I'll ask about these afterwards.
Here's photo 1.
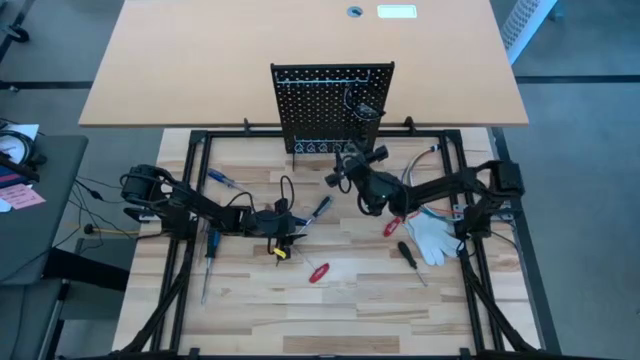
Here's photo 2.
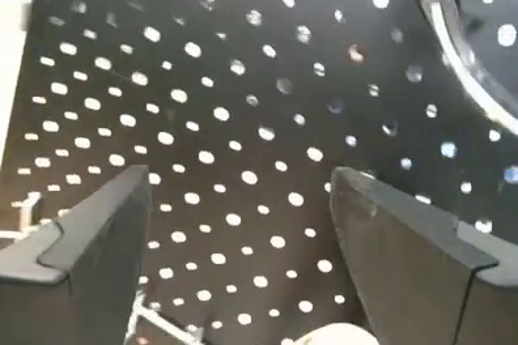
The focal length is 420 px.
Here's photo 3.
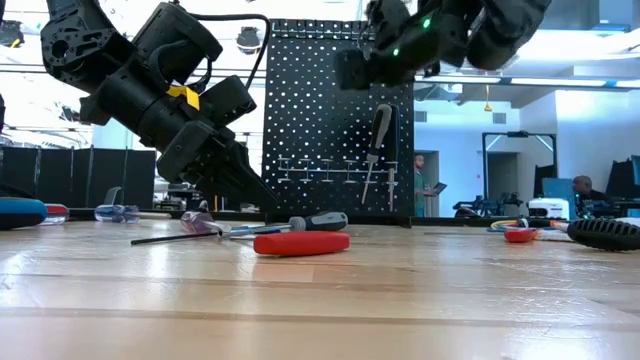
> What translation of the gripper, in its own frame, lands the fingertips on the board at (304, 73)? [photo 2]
Right: 4 centimeters; up: 0 centimeters; forward: 10 centimeters
